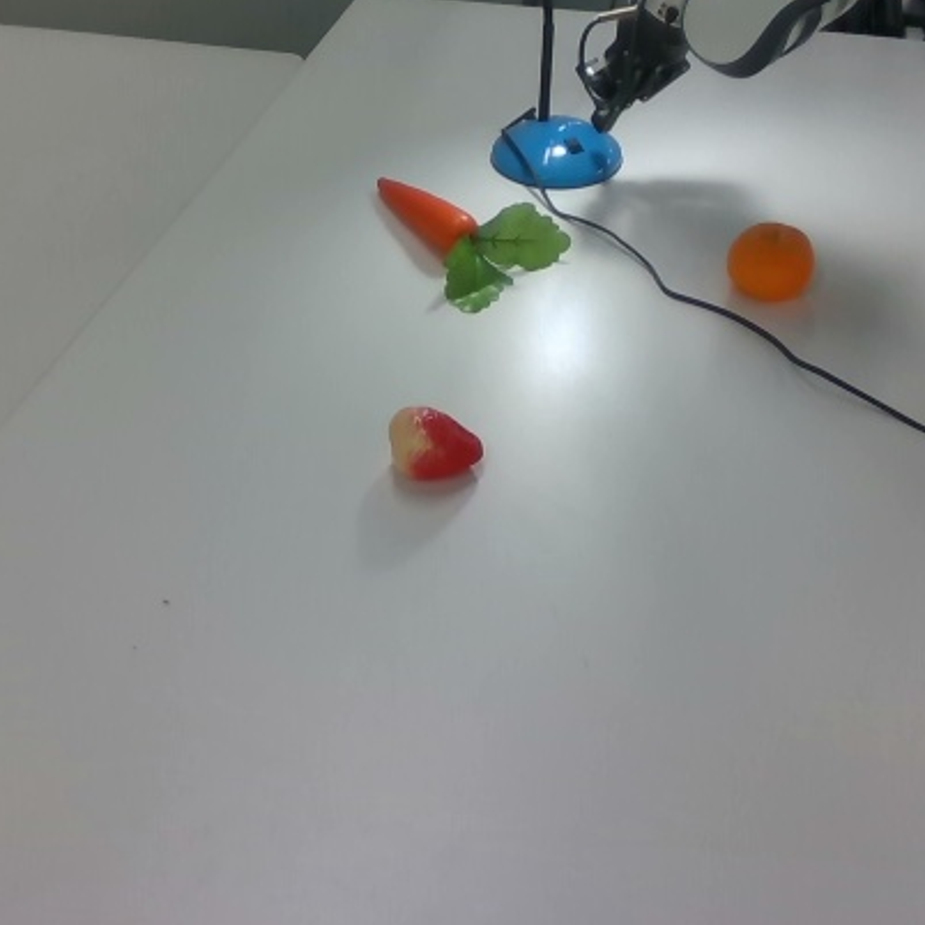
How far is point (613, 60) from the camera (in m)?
1.336
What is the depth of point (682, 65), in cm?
138.9
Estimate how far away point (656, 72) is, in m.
1.364
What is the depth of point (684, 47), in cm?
130.9
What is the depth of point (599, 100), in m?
1.378
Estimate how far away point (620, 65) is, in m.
1.340
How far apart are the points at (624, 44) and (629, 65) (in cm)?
3.1
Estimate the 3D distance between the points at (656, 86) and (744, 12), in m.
0.301
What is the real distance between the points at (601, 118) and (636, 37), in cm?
13.1
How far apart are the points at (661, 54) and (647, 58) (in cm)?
1.4
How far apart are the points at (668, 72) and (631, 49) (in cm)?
9.4
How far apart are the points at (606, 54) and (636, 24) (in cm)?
5.3
